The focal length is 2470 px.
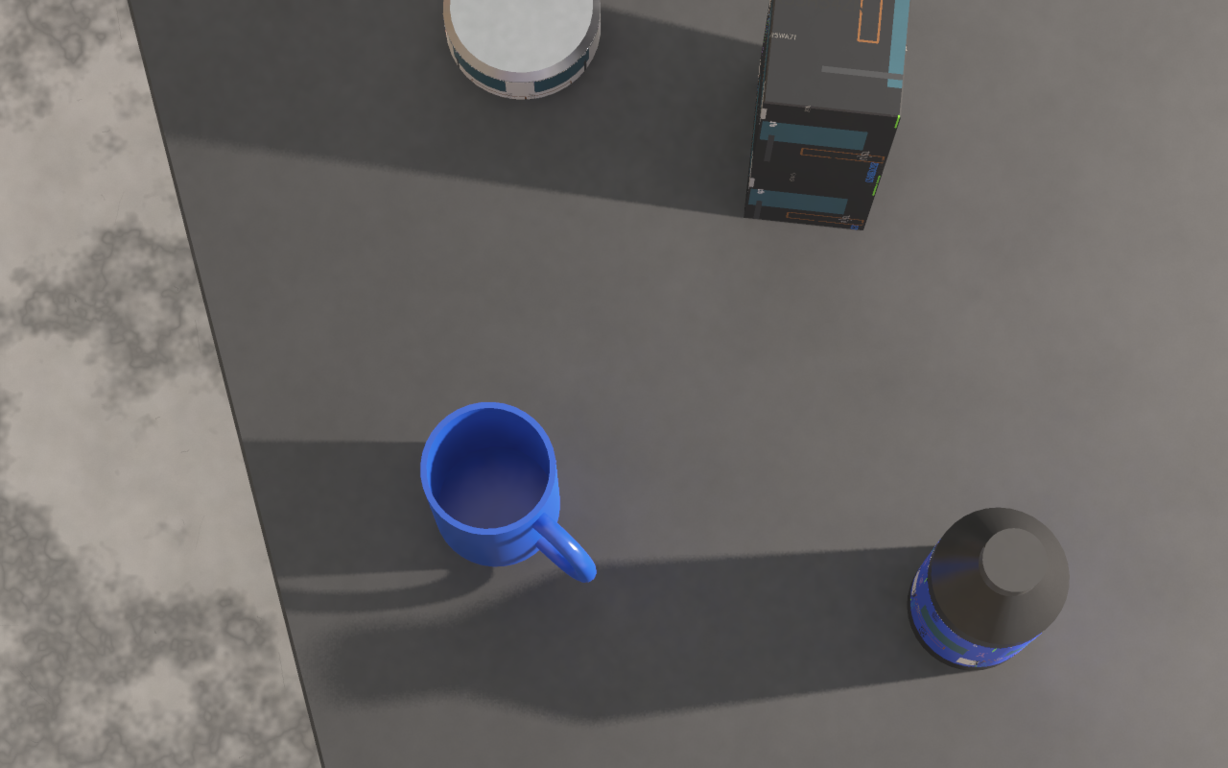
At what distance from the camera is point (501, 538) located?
1.21m

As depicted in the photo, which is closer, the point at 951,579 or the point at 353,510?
the point at 951,579

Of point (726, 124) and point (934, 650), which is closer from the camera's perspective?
point (934, 650)

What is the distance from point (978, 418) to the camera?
1.31 metres

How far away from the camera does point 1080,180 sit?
1340 millimetres

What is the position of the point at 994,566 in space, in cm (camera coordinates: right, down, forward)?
(17.6, 8.5, 114.3)

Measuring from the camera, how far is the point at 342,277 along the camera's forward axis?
4.352 feet

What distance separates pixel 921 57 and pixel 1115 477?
25.4cm

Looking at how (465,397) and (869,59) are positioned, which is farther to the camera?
(465,397)

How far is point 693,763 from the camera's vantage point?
126.5cm

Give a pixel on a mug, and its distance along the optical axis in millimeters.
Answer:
[498,489], 1295 millimeters

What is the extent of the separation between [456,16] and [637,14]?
0.10m

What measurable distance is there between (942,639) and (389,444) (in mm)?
308

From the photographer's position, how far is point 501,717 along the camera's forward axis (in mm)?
1271

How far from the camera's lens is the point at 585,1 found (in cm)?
132.7

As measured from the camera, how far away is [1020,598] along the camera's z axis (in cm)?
115.9

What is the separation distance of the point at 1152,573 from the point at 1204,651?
0.05 metres

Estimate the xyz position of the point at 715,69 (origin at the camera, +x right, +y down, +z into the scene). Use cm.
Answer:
(5.6, -17.3, 135.5)
